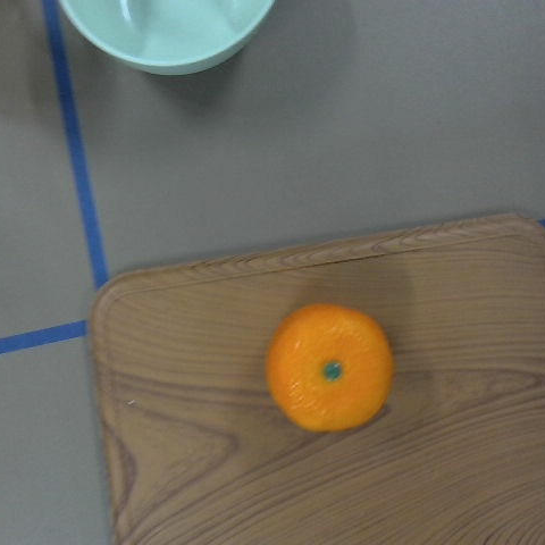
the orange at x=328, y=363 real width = 6.7 cm.
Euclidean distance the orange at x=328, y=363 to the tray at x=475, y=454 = 11.9 cm.
